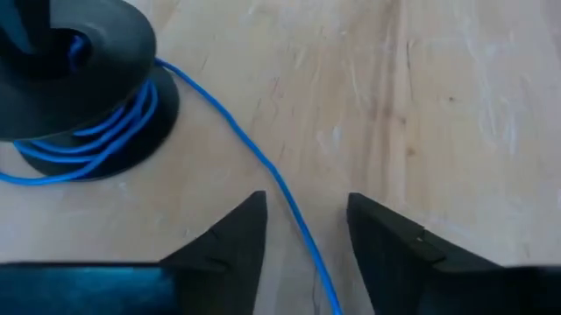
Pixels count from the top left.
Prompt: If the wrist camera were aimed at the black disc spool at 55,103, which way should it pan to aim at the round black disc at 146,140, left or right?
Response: right

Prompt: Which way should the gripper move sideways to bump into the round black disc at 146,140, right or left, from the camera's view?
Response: left

